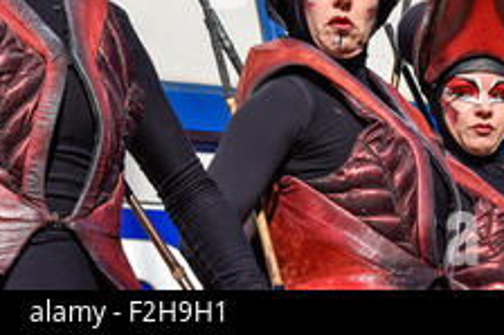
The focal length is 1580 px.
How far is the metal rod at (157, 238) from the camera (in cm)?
368.6
